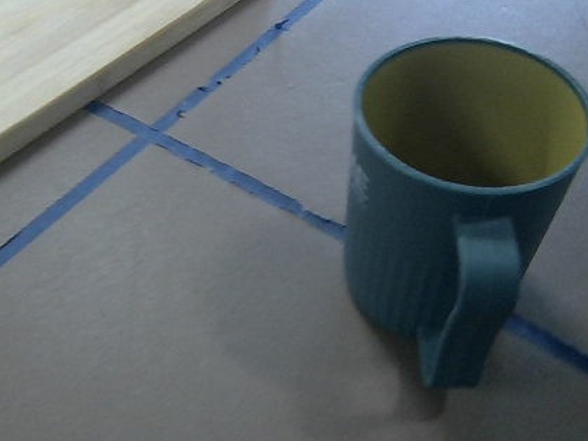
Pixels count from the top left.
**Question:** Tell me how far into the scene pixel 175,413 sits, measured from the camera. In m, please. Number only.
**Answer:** 0.255

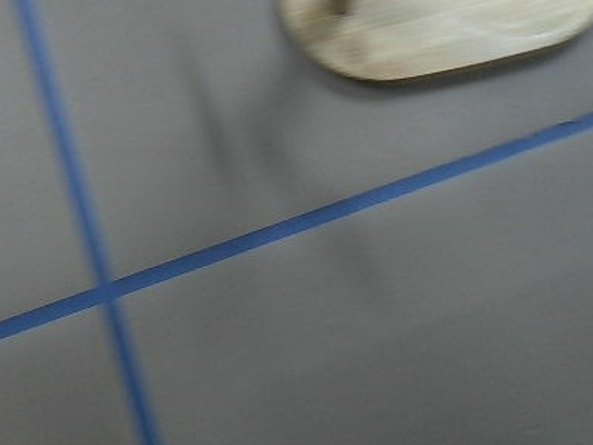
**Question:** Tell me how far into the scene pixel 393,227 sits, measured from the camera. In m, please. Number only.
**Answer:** 0.431

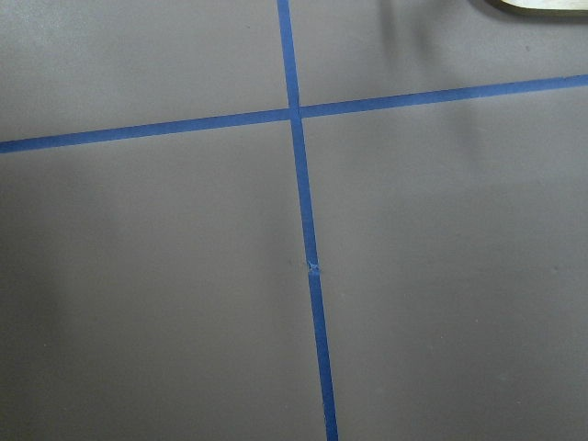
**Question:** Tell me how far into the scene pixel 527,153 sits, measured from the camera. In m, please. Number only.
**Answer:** 0.365

